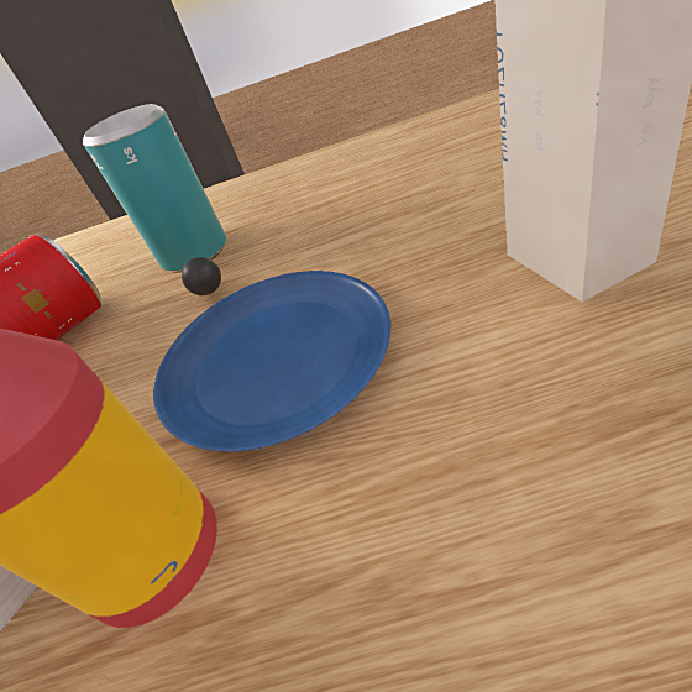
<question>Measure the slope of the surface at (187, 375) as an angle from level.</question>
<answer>16 deg</answer>
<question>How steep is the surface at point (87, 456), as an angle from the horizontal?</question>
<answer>90 deg</answer>
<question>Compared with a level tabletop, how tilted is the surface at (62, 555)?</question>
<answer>90 deg</answer>
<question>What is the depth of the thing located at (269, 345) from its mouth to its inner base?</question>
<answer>0.9 cm</answer>
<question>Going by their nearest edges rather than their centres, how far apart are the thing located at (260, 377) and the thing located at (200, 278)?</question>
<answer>2.5 cm</answer>
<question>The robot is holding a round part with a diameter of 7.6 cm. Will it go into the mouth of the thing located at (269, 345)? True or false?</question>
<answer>True</answer>
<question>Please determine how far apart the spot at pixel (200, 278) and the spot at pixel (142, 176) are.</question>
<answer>8.8 cm</answer>
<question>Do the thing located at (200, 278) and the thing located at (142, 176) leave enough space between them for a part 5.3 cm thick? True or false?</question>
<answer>False</answer>
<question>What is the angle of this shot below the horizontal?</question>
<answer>41 deg</answer>
